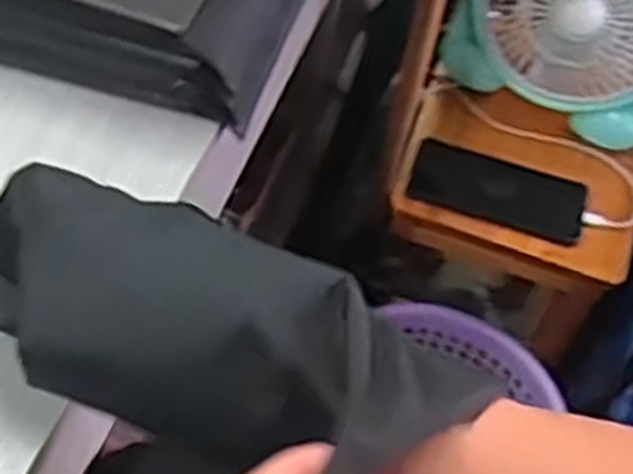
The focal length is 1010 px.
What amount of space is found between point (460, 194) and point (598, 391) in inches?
9.78

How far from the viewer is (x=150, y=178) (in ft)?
1.955

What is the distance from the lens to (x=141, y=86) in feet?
1.949

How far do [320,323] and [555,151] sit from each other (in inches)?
29.02

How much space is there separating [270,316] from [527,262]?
65.5cm

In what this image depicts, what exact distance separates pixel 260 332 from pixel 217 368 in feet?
0.073

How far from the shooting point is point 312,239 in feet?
3.671

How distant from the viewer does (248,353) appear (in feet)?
1.220

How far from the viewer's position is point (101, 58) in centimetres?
58.5

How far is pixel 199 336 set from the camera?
1.235 ft

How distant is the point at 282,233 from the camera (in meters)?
1.115

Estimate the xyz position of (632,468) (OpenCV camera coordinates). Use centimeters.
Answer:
(11.6, 8.7, 39.5)

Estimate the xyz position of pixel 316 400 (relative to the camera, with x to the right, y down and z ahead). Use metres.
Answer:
(0.000, 0.059, 0.367)

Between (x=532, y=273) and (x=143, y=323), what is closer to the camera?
(x=143, y=323)

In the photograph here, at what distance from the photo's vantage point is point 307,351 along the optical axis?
0.364m

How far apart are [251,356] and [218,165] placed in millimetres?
251

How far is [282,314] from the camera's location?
36.8cm

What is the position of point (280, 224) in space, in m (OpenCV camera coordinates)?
(-0.040, -0.013, 1.113)

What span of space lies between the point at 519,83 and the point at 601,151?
0.105 m

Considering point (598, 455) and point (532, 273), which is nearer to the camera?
point (598, 455)
